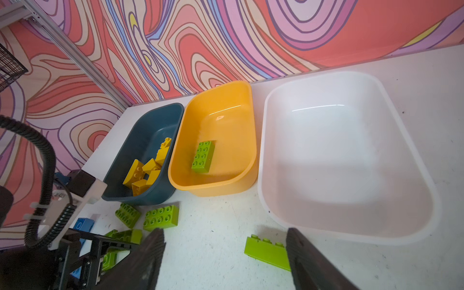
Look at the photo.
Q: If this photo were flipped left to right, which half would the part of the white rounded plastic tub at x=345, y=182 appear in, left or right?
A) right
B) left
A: B
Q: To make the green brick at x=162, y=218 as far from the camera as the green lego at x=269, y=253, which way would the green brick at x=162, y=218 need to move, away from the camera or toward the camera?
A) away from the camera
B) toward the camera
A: B
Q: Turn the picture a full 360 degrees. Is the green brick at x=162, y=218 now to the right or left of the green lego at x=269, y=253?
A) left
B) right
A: A
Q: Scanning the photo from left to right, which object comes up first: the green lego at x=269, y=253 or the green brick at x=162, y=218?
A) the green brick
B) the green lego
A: A
